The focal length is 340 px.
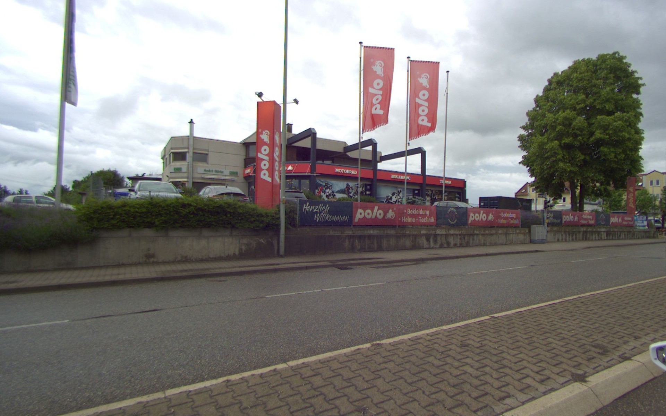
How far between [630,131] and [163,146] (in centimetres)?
4706

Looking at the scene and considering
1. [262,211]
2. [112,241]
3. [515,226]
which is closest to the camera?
[112,241]

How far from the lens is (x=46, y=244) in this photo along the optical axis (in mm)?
8930

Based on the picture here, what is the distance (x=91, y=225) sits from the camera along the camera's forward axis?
9621 mm

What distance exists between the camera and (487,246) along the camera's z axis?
17032 millimetres

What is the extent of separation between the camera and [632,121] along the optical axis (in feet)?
113

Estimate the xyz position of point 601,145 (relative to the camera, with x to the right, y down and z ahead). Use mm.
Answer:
(24632, -5771, 31635)

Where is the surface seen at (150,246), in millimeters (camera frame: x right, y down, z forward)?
(-5615, 1055, 10343)

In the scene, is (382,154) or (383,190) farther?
(382,154)

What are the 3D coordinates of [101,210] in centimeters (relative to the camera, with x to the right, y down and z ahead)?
(-670, 0, 977)

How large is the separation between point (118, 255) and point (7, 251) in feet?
7.93

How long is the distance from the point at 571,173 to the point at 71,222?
3923cm

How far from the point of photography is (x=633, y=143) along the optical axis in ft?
103

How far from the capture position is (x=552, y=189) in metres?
39.9

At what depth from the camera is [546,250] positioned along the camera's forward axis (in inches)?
639

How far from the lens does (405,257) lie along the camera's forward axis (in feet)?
41.9

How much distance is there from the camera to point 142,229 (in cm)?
1033

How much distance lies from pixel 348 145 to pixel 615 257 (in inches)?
1139

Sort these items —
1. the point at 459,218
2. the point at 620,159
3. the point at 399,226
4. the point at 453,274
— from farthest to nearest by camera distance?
the point at 620,159 → the point at 459,218 → the point at 399,226 → the point at 453,274

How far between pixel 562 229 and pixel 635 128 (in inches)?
779

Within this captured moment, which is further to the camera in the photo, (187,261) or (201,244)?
(201,244)

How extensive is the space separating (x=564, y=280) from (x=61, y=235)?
1270cm

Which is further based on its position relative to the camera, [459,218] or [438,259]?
[459,218]
